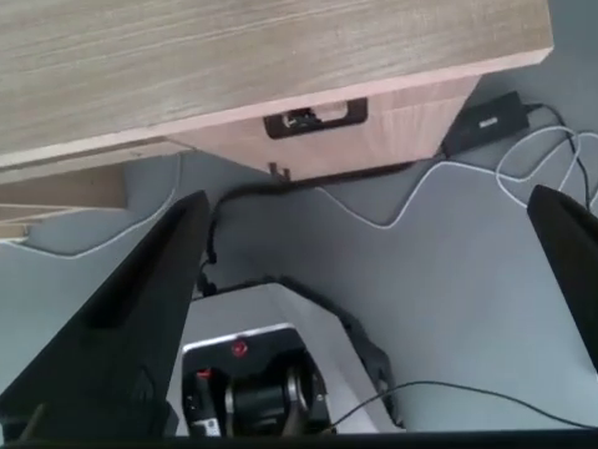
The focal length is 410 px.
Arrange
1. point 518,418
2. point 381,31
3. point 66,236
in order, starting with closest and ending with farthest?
point 381,31
point 518,418
point 66,236

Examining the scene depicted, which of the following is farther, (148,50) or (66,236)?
(66,236)

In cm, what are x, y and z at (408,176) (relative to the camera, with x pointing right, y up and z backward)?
(26.6, 11.7, -97.2)

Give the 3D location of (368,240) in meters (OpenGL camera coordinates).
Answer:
(0.170, -0.038, -0.985)

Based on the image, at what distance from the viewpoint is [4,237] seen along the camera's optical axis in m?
1.146

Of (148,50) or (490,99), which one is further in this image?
(490,99)

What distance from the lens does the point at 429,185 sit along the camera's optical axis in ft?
3.152

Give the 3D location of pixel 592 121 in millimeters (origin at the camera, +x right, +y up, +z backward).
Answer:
(697, 245, -904)

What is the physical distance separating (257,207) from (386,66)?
2.494 feet

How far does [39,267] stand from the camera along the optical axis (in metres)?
1.156

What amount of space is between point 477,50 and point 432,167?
2.274 feet

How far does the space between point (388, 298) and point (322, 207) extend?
0.896ft

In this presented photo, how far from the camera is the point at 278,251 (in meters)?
1.027

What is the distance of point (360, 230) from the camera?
3.247 ft

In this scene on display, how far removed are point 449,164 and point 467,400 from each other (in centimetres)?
56.3

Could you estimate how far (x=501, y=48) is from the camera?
28.5 centimetres

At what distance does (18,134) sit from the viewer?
36.4 centimetres

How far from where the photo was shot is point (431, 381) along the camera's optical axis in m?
0.939

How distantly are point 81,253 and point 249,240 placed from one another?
46.0 cm

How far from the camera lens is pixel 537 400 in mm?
887

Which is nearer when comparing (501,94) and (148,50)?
(148,50)

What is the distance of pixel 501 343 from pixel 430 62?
2.686 ft

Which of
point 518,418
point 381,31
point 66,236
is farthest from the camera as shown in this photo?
point 66,236
